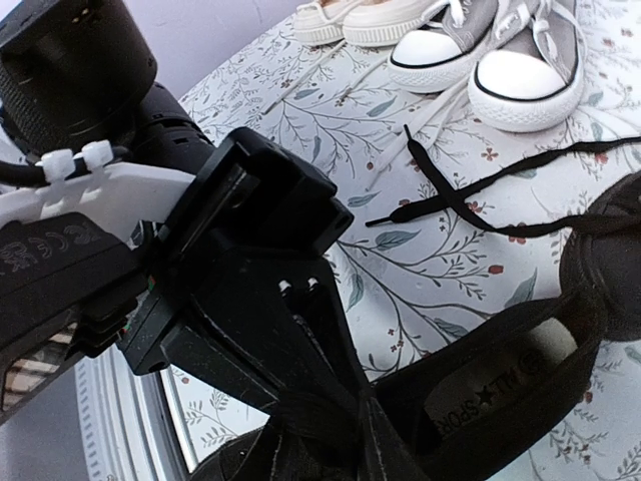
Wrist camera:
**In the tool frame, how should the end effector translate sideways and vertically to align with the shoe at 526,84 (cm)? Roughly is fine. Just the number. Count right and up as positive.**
[+14, +10]

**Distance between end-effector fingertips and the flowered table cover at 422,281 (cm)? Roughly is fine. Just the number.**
13

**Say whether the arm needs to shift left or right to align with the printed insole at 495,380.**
right

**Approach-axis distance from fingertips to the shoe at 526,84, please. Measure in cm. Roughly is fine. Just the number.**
15

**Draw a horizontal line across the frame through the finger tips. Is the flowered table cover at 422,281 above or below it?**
above

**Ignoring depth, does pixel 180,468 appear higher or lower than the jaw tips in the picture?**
lower

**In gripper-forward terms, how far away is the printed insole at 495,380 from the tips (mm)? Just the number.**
37

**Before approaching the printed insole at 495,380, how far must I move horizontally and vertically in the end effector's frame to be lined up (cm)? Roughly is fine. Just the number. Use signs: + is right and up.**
[+8, -4]

